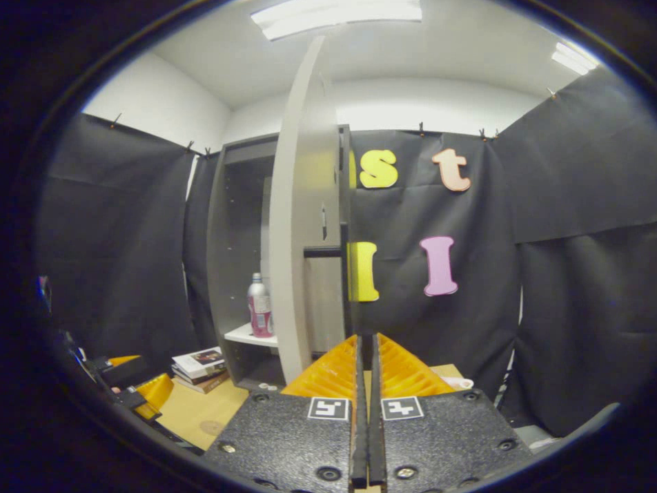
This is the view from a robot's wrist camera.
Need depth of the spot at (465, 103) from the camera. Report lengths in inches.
The distance between the lens and the spot at (465, 103) is 39.5 in.
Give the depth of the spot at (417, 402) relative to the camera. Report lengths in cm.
The spot at (417, 402) sits 5.6 cm from the camera.
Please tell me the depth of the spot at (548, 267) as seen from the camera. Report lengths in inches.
In camera coordinates, the spot at (548, 267) has a depth of 23.4 in.
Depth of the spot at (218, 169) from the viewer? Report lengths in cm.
In this image, the depth of the spot at (218, 169) is roughly 60.6 cm.
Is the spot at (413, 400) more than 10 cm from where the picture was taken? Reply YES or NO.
NO
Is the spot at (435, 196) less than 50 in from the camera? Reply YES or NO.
YES
